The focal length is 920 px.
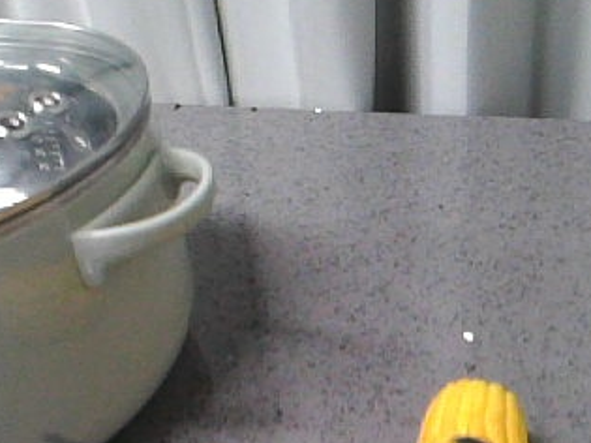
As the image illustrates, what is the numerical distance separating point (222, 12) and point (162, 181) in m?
0.341

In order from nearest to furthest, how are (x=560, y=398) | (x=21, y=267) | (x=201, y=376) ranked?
1. (x=21, y=267)
2. (x=560, y=398)
3. (x=201, y=376)

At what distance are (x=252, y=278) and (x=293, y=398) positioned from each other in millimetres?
103

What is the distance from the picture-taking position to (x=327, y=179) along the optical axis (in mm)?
604

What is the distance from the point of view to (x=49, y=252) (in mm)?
332

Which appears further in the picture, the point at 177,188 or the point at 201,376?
the point at 201,376

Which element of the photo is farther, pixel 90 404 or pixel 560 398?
pixel 560 398

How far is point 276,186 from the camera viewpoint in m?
0.601

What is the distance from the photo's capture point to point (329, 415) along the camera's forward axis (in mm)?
417

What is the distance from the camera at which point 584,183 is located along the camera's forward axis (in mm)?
573

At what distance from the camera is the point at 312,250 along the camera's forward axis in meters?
0.535

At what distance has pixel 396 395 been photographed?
42.6 centimetres

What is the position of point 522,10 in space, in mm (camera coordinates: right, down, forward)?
(159, -148, 660)

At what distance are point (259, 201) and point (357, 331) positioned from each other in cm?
14.7

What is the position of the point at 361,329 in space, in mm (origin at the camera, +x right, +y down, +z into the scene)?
(34, 55, 470)

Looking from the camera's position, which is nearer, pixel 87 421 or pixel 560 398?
pixel 87 421

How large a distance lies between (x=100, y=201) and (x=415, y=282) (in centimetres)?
21.0

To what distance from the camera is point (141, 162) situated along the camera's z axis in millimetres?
376

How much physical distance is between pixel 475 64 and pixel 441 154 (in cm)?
9.0

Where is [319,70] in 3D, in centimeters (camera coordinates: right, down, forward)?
(1.8, -11.3, 69.4)

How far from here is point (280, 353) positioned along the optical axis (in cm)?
45.8

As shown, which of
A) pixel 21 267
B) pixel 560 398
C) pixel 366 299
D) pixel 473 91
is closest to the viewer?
pixel 21 267

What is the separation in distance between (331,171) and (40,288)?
306 millimetres
